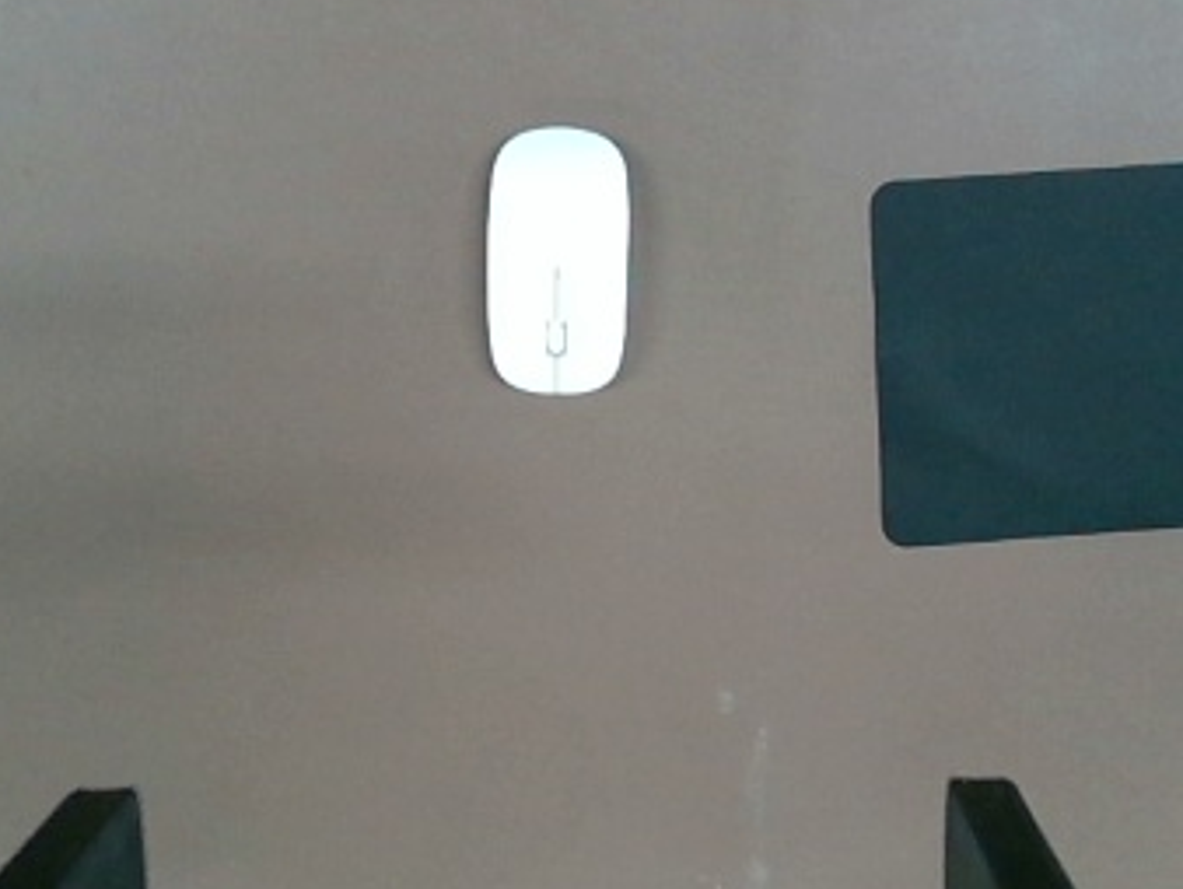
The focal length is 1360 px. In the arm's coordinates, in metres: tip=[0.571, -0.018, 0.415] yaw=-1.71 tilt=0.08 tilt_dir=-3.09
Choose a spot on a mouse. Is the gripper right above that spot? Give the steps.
Mouse: pixel (561, 264)
Spot straight below the gripper: (598, 282)
Gap right in the image ≈ -0.015 m
Gap up in the image ≈ 0.009 m
Image right, in the arm's axes = (cos(yaw), sin(yaw)) = (cos(-1.71), sin(-1.71)) = (-0.139, -0.990)
Image up, in the arm's axes = (-sin(yaw), cos(yaw)) = (0.990, -0.139)
Move = gap right · image right + gap up · image up = -0.015 · (-0.139, -0.990) + 0.009 · (0.990, -0.139) = (0.011, 0.014) m
Target = tip + move = (0.571, -0.018) + (0.011, 0.014) = (0.582, -0.004) m
Distance to move = √(0.011² + 0.014²) = 0.018 m
Lined up (within 0.02 m)? 0.018 < 0.02, so yes
